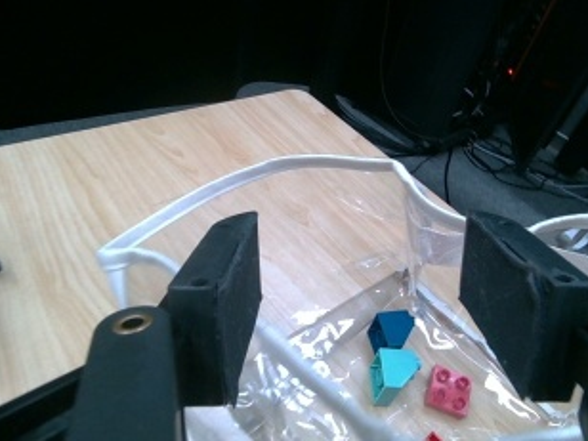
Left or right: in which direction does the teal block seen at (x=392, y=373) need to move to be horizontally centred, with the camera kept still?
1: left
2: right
1
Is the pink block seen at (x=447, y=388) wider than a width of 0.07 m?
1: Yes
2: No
2
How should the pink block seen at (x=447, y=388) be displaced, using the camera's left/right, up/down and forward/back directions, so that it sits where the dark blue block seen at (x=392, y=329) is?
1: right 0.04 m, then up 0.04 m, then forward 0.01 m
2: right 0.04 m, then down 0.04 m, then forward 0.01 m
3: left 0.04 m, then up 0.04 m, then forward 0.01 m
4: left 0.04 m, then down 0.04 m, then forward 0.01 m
3
